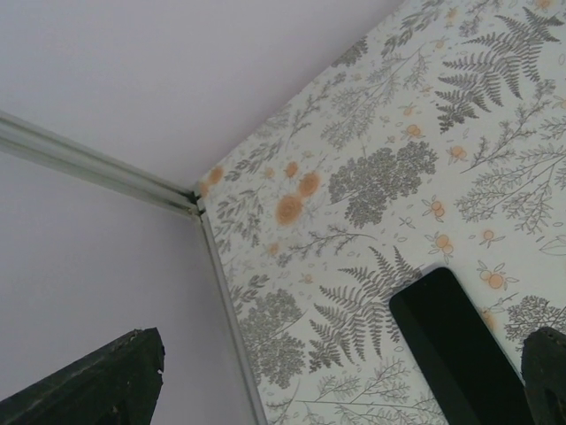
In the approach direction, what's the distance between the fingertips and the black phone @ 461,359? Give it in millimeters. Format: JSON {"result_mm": 172}
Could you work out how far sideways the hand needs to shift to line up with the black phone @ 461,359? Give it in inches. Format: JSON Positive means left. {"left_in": -4}
